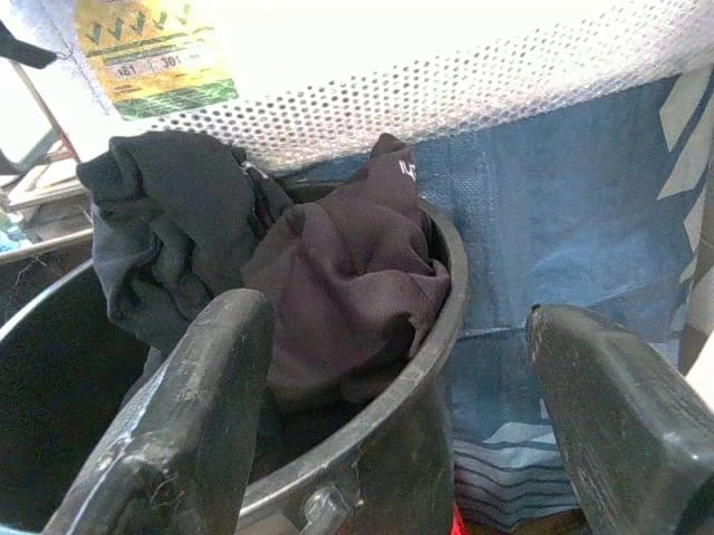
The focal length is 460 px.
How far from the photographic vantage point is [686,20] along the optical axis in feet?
1.201

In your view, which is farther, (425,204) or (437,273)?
(425,204)

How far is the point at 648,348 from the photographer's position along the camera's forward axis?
0.239 ft

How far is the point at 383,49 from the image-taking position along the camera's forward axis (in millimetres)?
316

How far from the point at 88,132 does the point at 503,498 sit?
677 mm

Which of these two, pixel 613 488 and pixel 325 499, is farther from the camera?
pixel 325 499

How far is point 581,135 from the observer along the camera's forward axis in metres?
0.408

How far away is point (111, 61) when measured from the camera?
29.4cm

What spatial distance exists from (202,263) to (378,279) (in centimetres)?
14.5

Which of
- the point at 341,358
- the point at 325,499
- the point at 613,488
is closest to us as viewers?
the point at 613,488

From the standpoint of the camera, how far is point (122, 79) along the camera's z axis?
303mm

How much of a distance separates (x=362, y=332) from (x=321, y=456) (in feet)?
0.227

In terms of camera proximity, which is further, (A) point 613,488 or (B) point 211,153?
(B) point 211,153

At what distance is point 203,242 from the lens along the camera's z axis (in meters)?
0.294

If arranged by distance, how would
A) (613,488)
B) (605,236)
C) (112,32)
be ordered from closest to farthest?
1. (613,488)
2. (112,32)
3. (605,236)

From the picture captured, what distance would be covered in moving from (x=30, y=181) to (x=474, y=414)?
616 mm

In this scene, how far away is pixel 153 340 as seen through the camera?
1.059 feet

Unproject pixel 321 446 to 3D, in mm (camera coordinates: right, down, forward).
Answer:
(-14, 65, 166)

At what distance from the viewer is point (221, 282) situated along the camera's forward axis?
313 mm

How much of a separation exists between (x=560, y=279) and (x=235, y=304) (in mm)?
443

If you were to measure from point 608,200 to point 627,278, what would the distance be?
0.096m

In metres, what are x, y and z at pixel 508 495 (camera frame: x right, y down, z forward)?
(0.213, 0.326, 0.646)

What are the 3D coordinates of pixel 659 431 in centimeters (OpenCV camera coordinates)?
(3.9, 2.1, 5.9)
